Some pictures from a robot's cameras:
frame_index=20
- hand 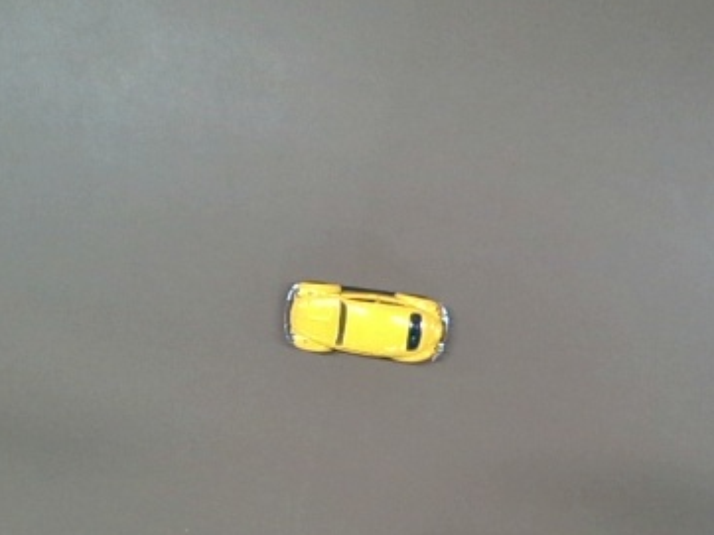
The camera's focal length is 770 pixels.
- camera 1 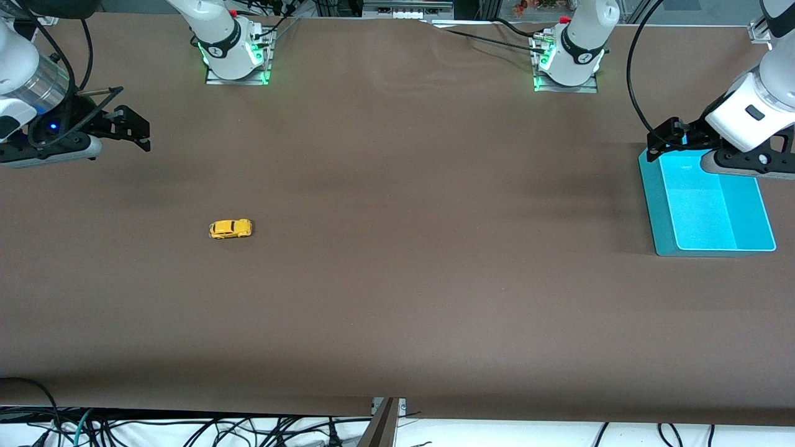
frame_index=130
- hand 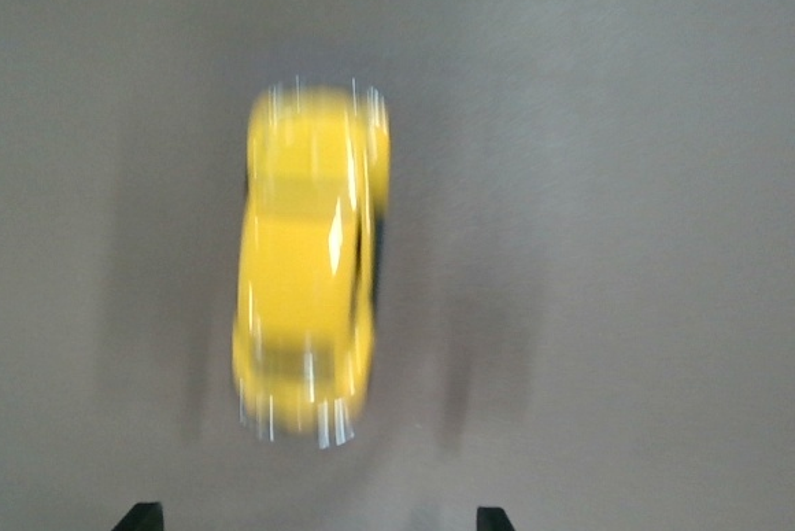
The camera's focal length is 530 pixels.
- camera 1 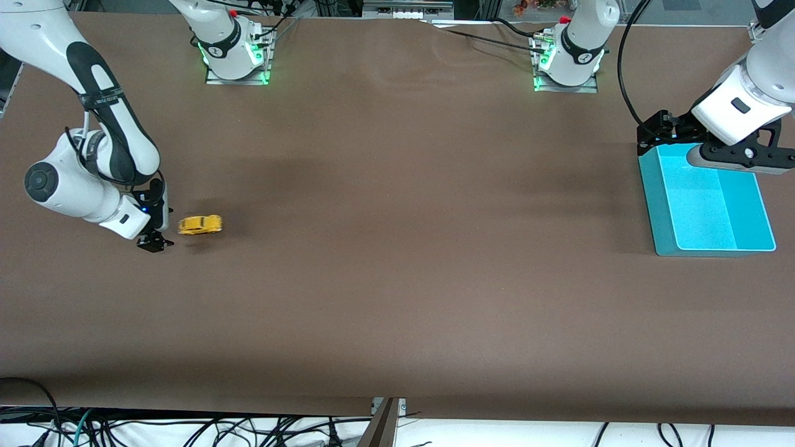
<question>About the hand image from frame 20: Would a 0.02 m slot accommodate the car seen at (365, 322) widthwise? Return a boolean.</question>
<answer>false</answer>
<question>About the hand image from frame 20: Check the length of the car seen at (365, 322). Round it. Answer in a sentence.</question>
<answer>It measures roughly 0.11 m.</answer>
